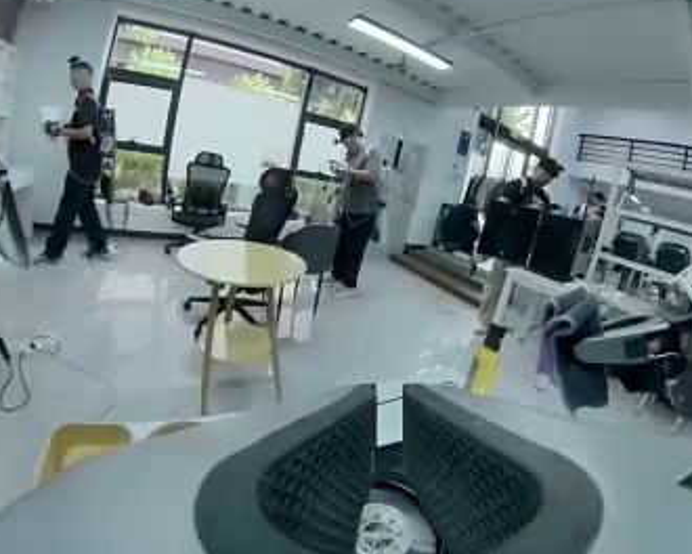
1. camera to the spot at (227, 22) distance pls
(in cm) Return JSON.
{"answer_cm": 309}
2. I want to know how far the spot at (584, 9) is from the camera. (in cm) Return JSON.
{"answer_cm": 159}
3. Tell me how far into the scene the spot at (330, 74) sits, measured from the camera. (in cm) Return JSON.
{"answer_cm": 422}
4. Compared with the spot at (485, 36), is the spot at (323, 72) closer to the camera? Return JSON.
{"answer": false}
